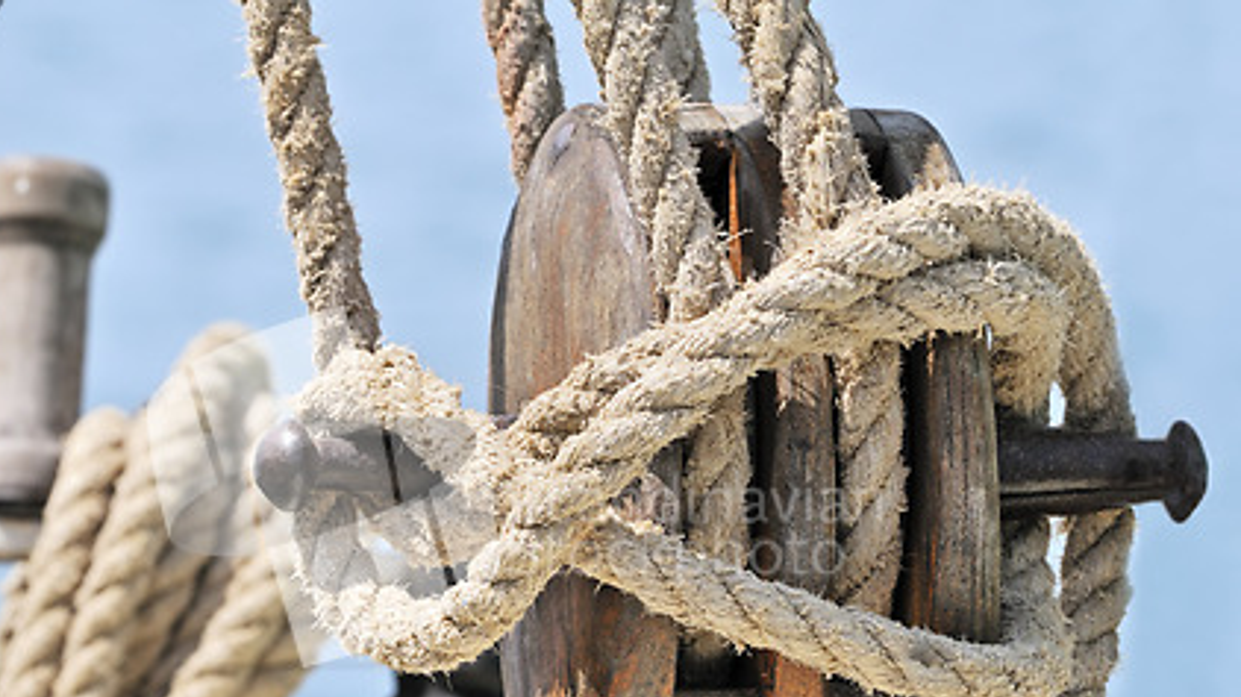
measured depth of the metal bolt head @ 286,466 ... 41 in
depth at the wooden belaying pin @ 1021,472 ... 43 in
the wooden pulley block distance from lens ... 41 in
point-to-point distance the metal bolt head @ 286,466–point 807,186 ... 8 in
point 619,410 distance from lens ... 40 in
